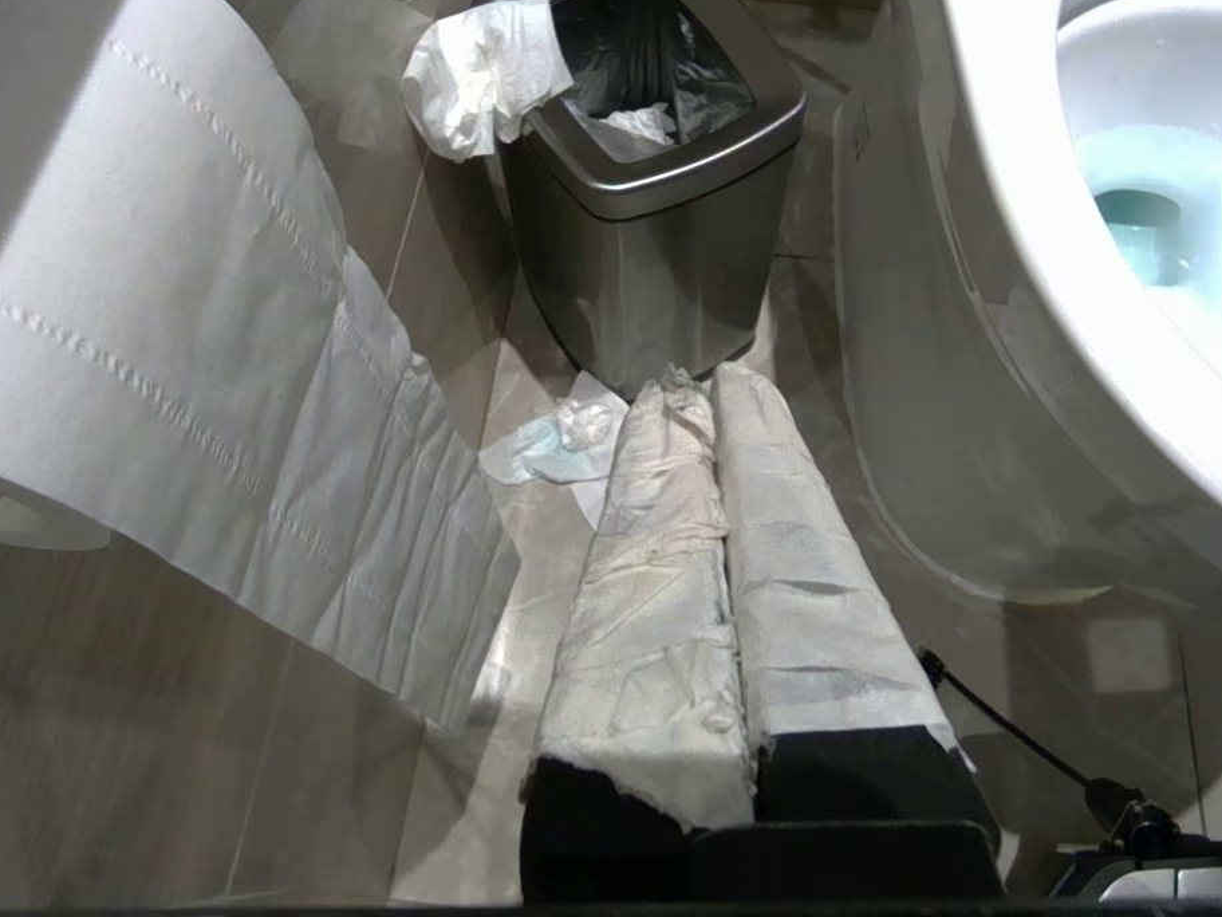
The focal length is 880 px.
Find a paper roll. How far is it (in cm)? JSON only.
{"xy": [81, 322], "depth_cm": 14.8}
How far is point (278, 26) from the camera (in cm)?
37.5
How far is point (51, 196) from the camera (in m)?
0.143
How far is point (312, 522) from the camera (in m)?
0.231
